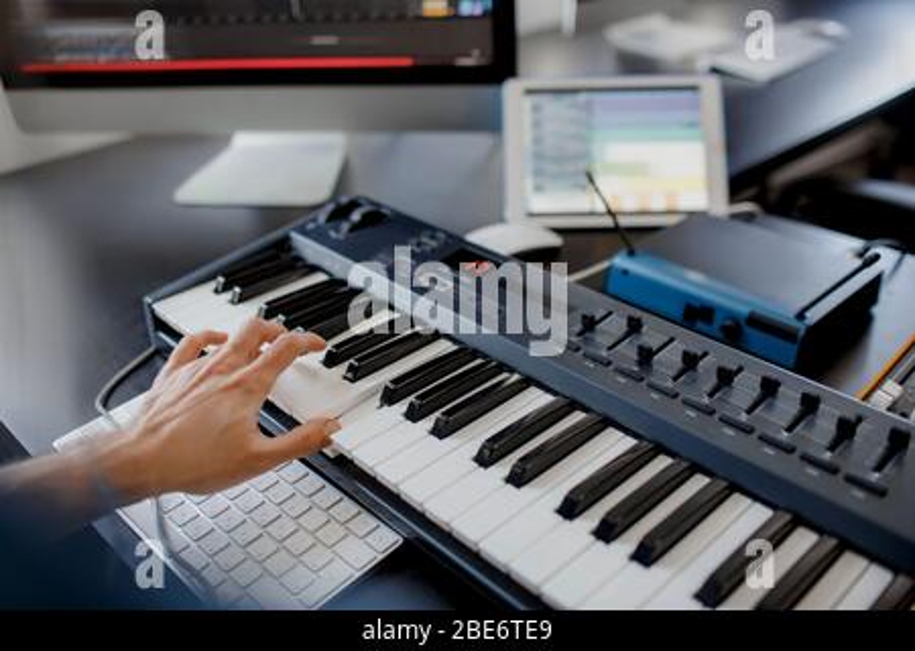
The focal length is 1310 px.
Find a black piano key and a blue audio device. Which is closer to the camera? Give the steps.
Black piano key: pixel (556, 450), depth ≈ 90.5 cm
Blue audio device: pixel (753, 285), depth ≈ 104.3 cm
Comparison: 90.5 < 104.3
Closer to the camera: black piano key
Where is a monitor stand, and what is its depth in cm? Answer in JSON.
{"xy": [269, 171], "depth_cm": 136.4}
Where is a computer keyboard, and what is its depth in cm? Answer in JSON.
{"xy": [259, 536], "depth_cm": 89.9}
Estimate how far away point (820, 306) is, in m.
1.02
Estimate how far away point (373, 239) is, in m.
1.12
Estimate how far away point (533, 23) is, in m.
1.71
